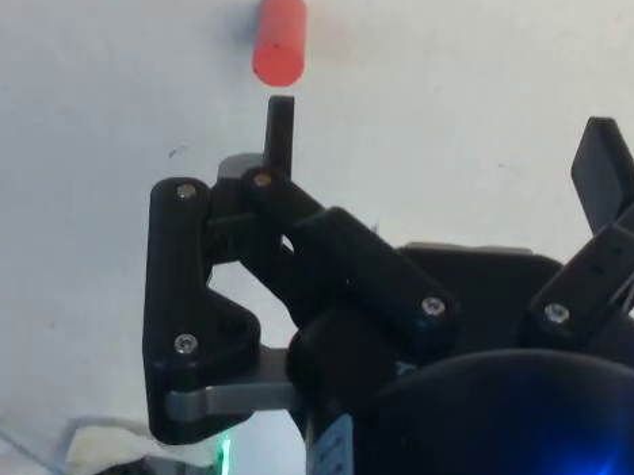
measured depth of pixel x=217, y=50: 518 mm
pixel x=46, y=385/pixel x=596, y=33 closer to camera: Pixel x=596, y=33
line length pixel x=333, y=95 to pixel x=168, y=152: 123 mm
